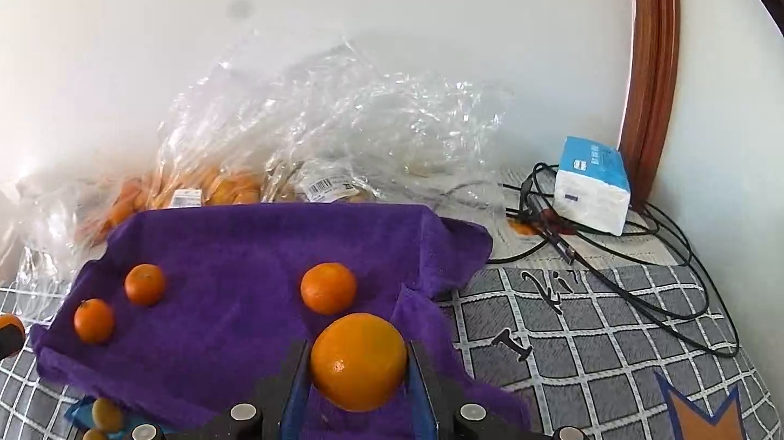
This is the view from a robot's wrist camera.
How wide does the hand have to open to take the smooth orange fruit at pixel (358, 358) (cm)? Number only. 3.1
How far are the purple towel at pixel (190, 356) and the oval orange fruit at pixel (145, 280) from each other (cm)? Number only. 8.7
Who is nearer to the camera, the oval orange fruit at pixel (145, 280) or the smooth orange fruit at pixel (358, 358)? smooth orange fruit
